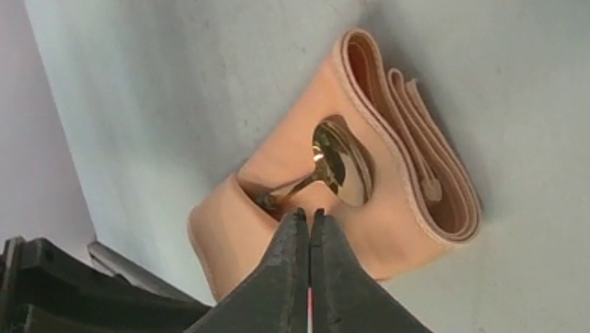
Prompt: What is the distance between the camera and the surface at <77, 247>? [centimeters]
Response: Around 95.0 cm.

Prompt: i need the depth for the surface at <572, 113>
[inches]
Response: Around 7.5 in.

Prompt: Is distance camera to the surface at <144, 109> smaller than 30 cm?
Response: No.

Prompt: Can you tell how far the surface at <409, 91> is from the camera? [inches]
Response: Around 9.4 in.

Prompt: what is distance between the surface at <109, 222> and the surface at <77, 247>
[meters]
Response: Around 0.201 m.

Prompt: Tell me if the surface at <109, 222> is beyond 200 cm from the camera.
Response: No.

